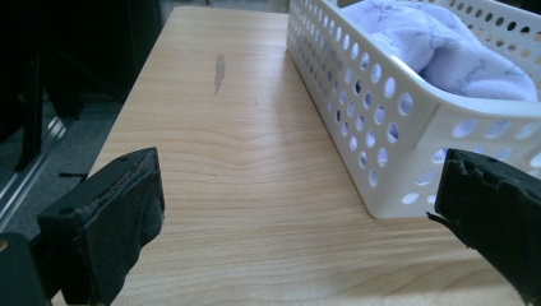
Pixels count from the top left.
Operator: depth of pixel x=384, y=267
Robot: 5.3 in
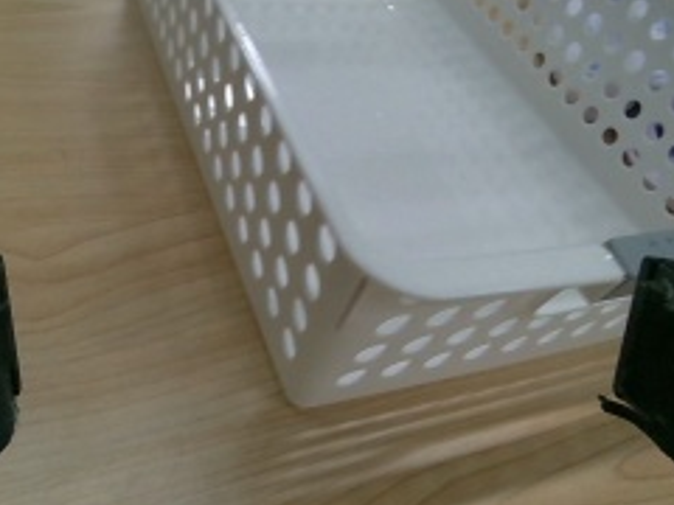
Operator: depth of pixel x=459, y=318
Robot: 6.3 in
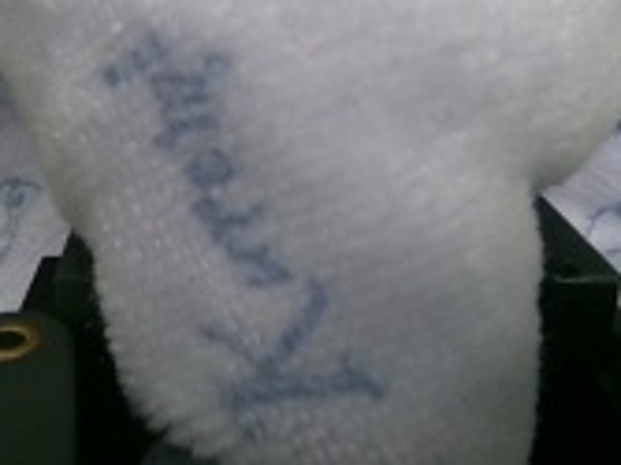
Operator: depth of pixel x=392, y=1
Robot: 2.5 in
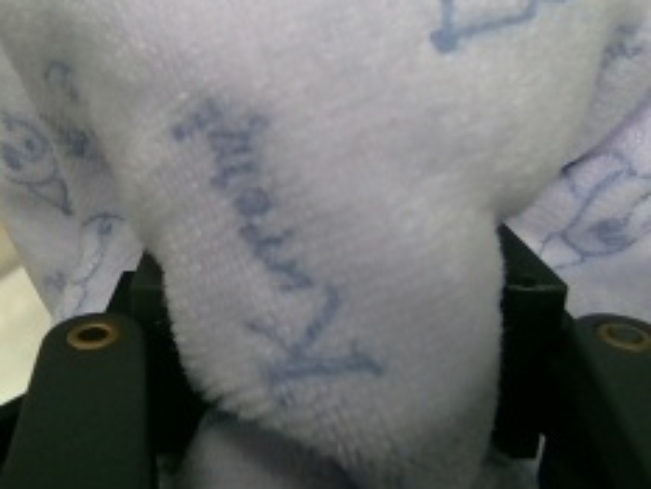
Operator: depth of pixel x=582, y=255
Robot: 4.4 in
